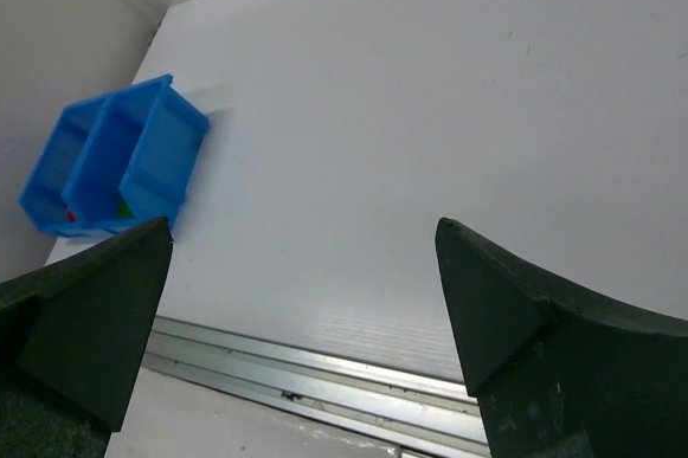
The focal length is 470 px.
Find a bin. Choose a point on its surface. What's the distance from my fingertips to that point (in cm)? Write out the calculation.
Where the fingertips would meet: pixel (301, 230), depth ≈ 14.9 cm
Bin: pixel (155, 156), depth ≈ 70.0 cm
Ahead = object depth - fingertip depth = 70.0 - 14.9 = 55.1 cm
Right of the fingertips ≈ -24.1 cm
Down from the fingertips ≈ -4.0 cm
Distance = √(ahead² + right² + down²) = √(55.1² + (-24.1)² + (-4.0)²) = 60.3 cm
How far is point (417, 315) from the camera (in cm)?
46.2
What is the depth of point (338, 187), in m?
0.591
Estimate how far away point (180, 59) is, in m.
0.974
